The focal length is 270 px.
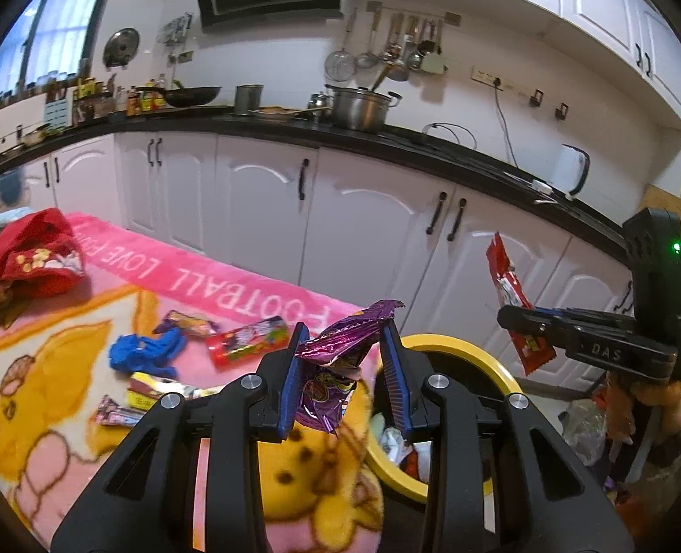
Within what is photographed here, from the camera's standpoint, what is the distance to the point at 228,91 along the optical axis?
1.18 meters

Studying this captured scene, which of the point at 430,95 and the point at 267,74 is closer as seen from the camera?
the point at 430,95

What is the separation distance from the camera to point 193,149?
83.5cm

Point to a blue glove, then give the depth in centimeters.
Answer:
[145,350], 20.9 centimeters

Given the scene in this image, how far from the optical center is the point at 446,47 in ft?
2.63

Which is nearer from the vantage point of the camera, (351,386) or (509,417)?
(509,417)

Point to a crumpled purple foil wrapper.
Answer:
(336, 360)

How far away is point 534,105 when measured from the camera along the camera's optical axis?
0.79 meters

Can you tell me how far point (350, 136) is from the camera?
66.3cm

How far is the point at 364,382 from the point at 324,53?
4.476 feet

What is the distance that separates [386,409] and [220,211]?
867 mm

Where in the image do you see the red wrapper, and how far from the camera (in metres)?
(509, 291), 0.180 metres

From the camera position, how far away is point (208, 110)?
98.5cm

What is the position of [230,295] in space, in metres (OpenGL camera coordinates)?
(-0.149, -0.027, -0.346)

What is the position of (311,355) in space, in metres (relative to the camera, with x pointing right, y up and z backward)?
(-0.011, -0.029, -0.095)

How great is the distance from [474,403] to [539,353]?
0.14m

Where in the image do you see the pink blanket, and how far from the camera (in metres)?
(235,282), 0.371 metres

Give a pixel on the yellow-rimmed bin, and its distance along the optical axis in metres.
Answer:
(465,346), 0.407 metres

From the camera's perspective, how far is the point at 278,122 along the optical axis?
2.315 feet

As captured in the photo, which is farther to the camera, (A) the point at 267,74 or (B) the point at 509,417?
(A) the point at 267,74

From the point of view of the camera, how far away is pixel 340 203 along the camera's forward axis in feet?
2.52

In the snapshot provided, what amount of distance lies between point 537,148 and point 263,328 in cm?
130.9
